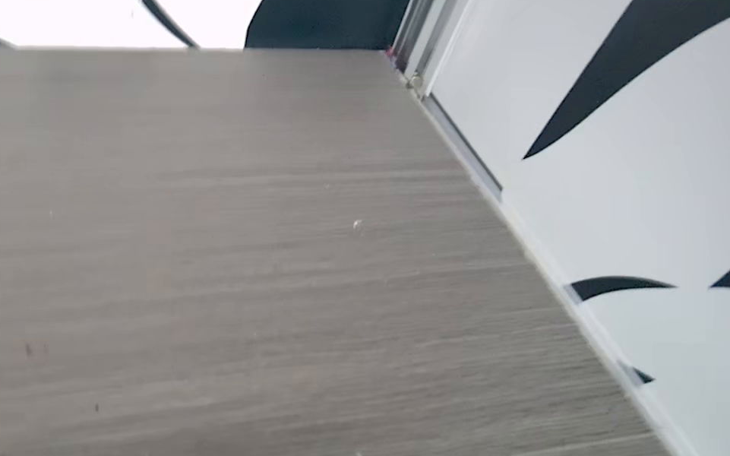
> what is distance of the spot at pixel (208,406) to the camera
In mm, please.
204 mm
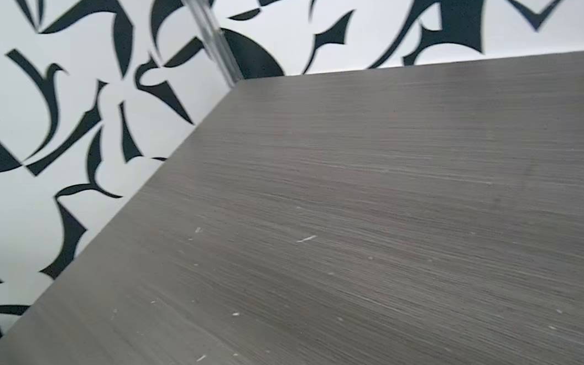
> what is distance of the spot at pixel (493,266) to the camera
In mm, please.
335 mm
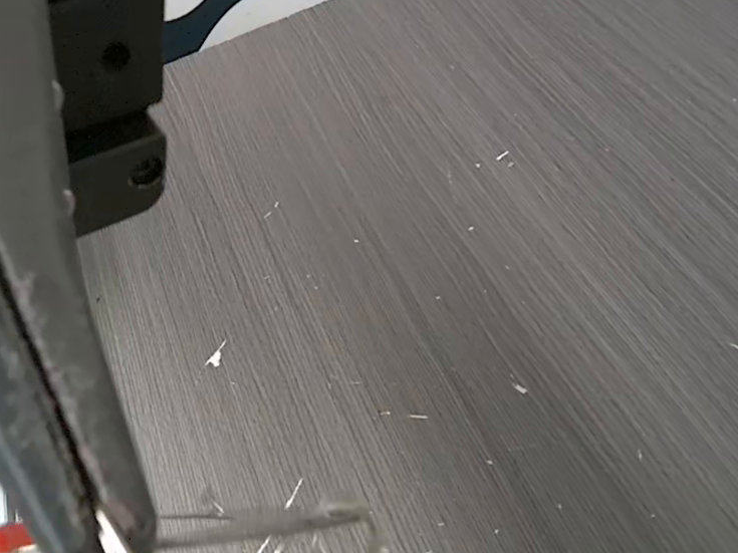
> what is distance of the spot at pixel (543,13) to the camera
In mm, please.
632 mm
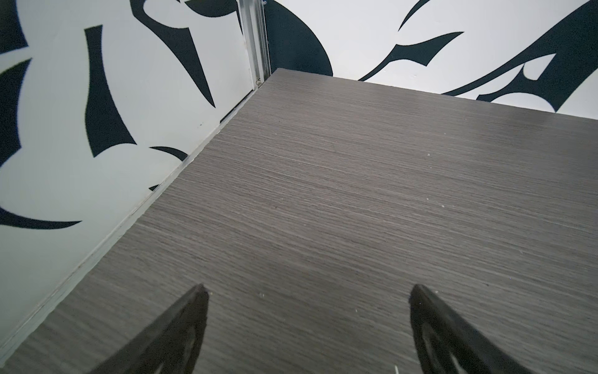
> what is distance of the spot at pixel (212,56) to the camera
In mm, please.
342 mm
